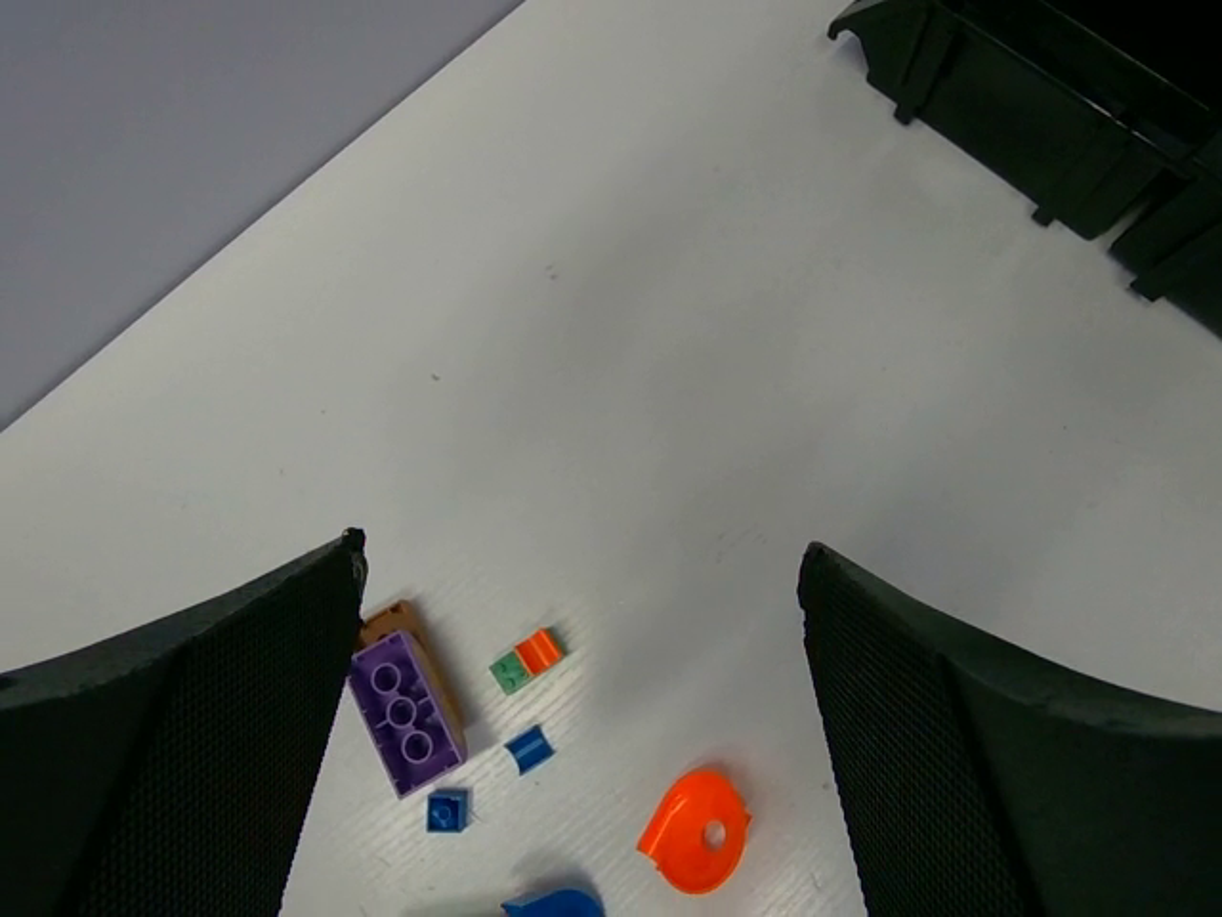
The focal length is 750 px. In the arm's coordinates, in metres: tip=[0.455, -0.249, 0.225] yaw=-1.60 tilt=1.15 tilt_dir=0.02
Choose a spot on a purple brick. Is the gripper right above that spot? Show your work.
Purple brick: at (405, 713)
Spot straight below the gripper: (643, 618)
Error right in the image ~ -0.102 m
Error up in the image ~ -0.043 m
Image right, in the arm's axes = (cos(yaw), sin(yaw)) = (cos(-1.60), sin(-1.60)) = (-0.029, -1.000)
Image up, in the arm's axes = (-sin(yaw), cos(yaw)) = (1.000, -0.029)
Move = error right * image right + error up * image up = -0.102 * (-0.029, -1.000) + (-0.043) * (1.000, -0.029) = (-0.040, 0.103) m
Target = tip + move = (0.455, -0.249) + (-0.040, 0.103) = (0.415, -0.146) m
Length of the move = sqrt((-0.040)**2 + 0.103**2) = 0.110 m
Lined up (within 0.02 m)? 0.110 >= 0.02, so no
